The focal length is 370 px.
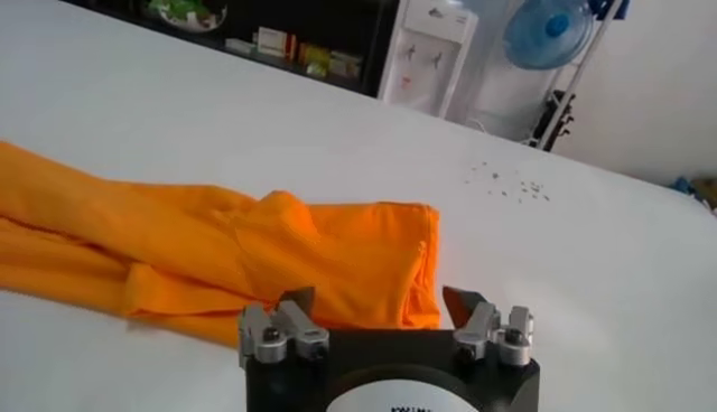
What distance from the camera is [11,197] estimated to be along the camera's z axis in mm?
273

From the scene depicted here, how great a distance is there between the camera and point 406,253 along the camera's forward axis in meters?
0.31

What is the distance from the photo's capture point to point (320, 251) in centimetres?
29.4

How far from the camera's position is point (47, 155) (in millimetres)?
336

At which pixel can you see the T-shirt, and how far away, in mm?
(280, 252), 290 mm

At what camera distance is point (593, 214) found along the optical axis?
47.6 cm

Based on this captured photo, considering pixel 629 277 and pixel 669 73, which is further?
pixel 669 73

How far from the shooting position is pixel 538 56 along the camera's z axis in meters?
1.32

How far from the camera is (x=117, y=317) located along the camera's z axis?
0.772 feet

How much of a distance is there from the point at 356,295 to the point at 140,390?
143 millimetres

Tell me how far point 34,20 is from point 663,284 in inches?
37.54

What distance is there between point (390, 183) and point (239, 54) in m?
1.56

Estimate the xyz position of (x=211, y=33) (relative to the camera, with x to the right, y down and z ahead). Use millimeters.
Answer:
(-745, -872, 1813)

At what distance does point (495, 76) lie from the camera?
1725 millimetres

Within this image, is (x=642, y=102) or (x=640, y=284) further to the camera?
(x=642, y=102)

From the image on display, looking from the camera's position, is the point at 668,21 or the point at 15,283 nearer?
the point at 15,283

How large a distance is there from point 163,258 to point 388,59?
139.6 centimetres

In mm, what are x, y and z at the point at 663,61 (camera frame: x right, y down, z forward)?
(1285, -637, 1571)
